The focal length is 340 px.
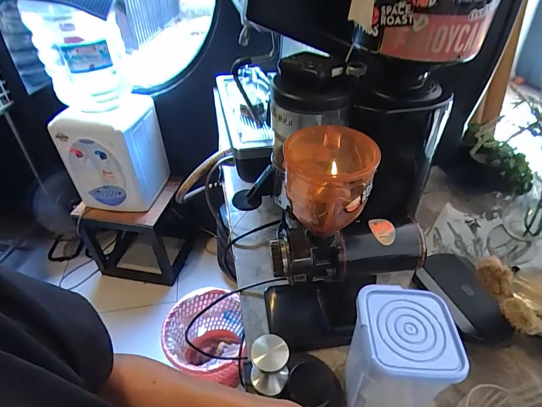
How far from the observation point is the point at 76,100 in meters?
1.223

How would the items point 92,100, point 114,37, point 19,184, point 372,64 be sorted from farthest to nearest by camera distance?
point 19,184, point 92,100, point 114,37, point 372,64

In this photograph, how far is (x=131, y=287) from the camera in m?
1.746

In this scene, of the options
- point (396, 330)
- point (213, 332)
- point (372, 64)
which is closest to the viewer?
point (396, 330)

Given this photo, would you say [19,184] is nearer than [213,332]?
No

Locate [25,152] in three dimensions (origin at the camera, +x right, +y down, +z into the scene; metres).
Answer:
(-1.168, -0.241, 1.600)

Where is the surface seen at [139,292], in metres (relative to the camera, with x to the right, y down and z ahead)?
(-0.677, 0.459, 1.738)

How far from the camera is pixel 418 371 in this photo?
34.3cm

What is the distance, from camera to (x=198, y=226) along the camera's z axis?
1.816m

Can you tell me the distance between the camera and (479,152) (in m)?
0.816

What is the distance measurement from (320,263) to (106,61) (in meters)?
1.014

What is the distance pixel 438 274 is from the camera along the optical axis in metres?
0.652

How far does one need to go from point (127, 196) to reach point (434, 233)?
1177mm

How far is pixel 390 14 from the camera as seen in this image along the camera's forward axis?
39.5cm

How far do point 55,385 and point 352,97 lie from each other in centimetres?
44.9

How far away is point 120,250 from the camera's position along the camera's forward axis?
5.885ft

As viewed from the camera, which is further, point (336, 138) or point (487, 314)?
point (487, 314)

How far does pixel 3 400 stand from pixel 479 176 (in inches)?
39.10

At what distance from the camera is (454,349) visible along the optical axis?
14.05 inches

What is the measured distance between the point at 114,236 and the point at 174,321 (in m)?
0.772

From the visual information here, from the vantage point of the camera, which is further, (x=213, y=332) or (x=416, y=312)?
(x=213, y=332)

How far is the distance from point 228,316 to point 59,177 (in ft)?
3.429

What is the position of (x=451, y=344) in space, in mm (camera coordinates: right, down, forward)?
(194, 151, 361)
